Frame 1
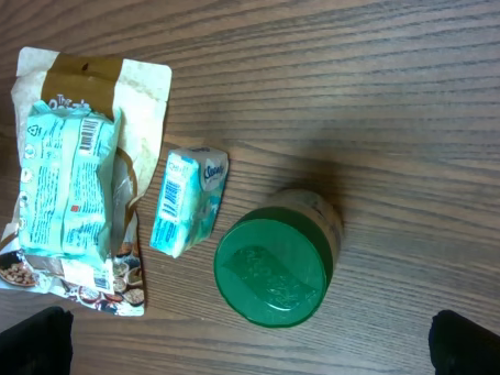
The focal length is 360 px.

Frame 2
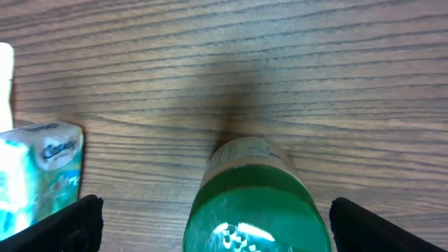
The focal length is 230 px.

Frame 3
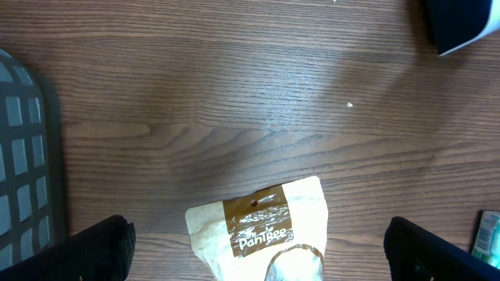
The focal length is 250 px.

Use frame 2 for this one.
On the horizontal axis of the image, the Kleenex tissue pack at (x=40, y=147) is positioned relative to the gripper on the left.
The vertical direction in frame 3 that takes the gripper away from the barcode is up.
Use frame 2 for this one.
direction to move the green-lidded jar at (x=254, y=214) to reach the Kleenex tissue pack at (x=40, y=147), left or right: left
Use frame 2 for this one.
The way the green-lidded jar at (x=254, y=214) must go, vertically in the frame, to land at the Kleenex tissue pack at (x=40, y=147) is up.
